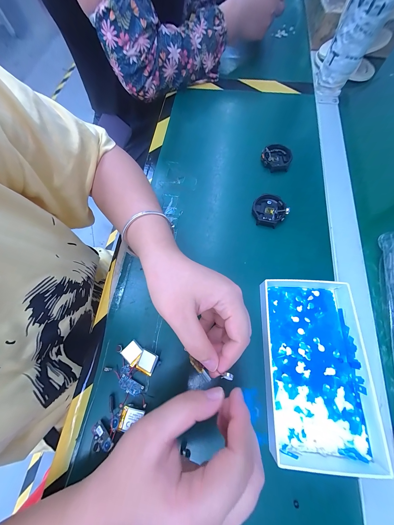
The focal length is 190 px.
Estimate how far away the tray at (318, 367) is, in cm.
21.0
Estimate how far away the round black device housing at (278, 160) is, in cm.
32.1
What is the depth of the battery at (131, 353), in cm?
22.7
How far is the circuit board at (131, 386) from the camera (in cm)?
21.3
